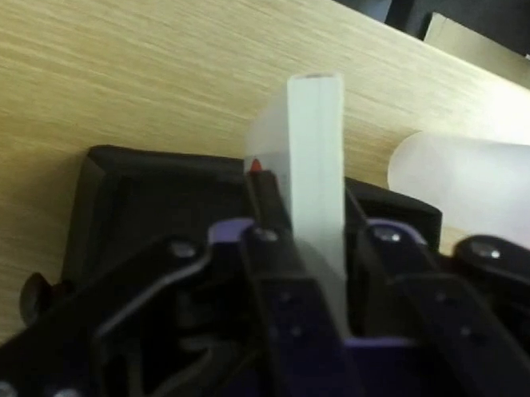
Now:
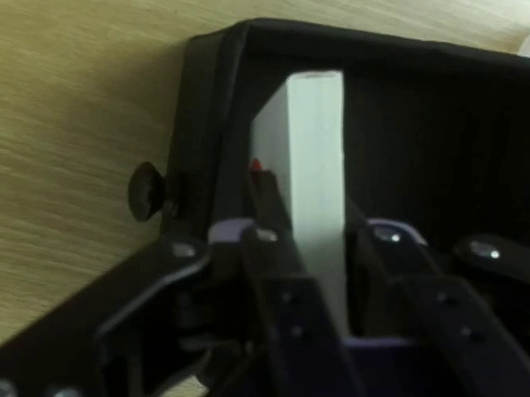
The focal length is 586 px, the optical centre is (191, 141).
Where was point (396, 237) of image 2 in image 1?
on the gripper
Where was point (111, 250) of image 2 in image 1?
[10, 336]
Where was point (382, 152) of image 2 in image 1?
hidden
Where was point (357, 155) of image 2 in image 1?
hidden
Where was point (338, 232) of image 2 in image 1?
on the gripper
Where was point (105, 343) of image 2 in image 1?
on the gripper
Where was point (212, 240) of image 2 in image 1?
on the gripper
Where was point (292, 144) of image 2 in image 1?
moved
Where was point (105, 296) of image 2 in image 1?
on the gripper
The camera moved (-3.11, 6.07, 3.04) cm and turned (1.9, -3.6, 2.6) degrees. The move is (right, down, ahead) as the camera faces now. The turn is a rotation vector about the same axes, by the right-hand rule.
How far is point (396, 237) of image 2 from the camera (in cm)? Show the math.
Match in image 1: it moves with the camera, so can't triangulate
Depth by eye ≈ 12.7 cm
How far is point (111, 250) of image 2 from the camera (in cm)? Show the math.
Match in image 1: (10, 336)
Lens distortion: small
With the camera's turn undone = (10, 336) rotated by (-1.9, 3.6, -2.6) degrees = (57, 362)
Parallax in y = 362 - 250 = 112 px
Pixels from centre = 362 - 141 = 221 px
Depth = (focal length * move down - pixels from centre * move ahead) / parallax = (586 * 6.07 - 221 * 3.04) / 112 = (3557.02 - 671.84) / 112 = 2885.18 / 112 = 25.8 cm
